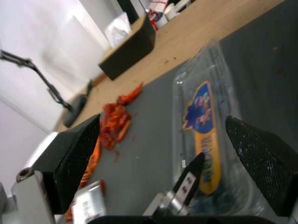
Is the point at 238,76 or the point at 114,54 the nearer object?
the point at 238,76

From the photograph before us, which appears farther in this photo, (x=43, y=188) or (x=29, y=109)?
(x=29, y=109)

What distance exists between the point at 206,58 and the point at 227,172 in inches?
8.20

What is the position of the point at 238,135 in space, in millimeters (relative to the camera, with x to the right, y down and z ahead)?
(61, 11, 102)

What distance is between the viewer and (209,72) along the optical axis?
323mm

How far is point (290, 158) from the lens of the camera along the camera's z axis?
0.071m

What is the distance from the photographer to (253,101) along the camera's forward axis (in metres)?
0.238

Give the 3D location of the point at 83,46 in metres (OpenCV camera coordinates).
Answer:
(-0.291, -0.219, 0.668)

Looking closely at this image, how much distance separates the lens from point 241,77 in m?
0.272

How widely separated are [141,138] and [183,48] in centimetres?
23.1

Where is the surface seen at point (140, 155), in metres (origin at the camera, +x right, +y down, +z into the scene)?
(-0.019, 0.071, 0.337)

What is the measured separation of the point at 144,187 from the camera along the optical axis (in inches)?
11.44

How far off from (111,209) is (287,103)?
33.3cm

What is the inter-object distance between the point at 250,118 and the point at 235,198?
95 millimetres

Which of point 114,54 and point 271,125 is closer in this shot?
point 271,125

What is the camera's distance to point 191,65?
37.2cm

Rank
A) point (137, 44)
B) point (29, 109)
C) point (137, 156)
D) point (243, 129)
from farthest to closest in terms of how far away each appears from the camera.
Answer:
point (29, 109), point (137, 44), point (137, 156), point (243, 129)

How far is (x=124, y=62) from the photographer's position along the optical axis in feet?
1.931

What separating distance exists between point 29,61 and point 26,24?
12.2 cm

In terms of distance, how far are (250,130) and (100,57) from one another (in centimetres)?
69.6

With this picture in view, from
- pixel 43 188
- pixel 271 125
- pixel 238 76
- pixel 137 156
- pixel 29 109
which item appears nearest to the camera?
pixel 43 188

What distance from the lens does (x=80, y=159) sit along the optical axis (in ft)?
0.298

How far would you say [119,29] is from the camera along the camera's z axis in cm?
57.1
